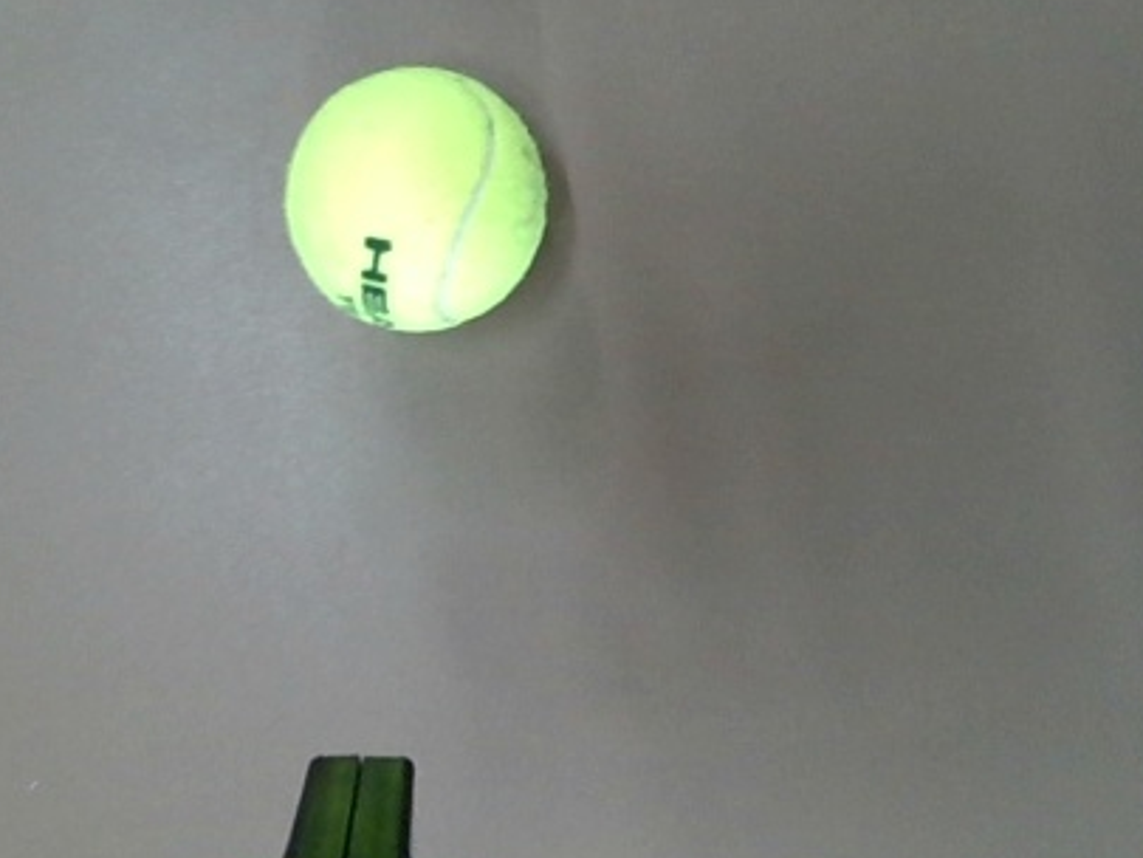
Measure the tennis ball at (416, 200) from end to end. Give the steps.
Real size: about 6.3 cm
Edge pixels: (416, 69), (416, 331)
Apparent size = 331 - 69 = 262 px
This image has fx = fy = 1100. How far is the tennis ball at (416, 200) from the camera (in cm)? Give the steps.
Distance from the camera = focal length * real size / apparent size = 1100 * 6.3 / 262 = 26.5 cm
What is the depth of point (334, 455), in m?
0.321
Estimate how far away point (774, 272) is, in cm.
30.9
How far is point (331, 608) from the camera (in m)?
0.326
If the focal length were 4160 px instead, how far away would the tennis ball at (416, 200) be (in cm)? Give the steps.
Distance from the camera = focal length * real size / apparent size = 4160 * 6.3 / 262 = 100.0 cm
